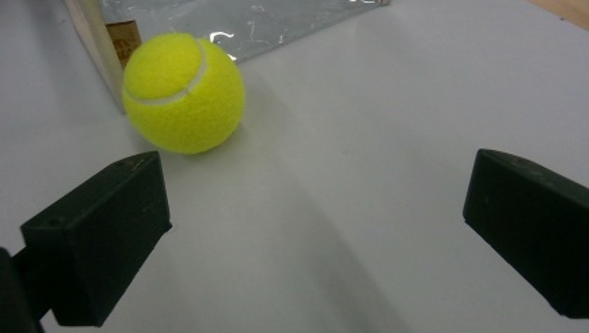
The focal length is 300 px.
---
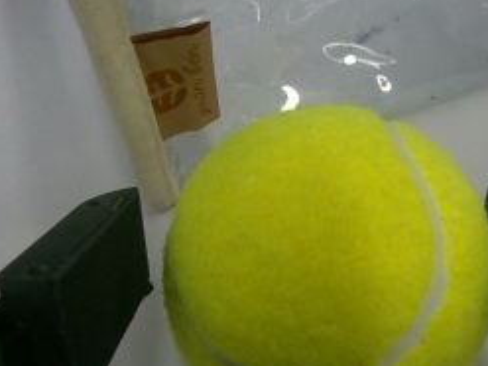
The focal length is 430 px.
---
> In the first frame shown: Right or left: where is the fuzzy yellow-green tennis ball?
left
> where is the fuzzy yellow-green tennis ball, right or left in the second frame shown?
right
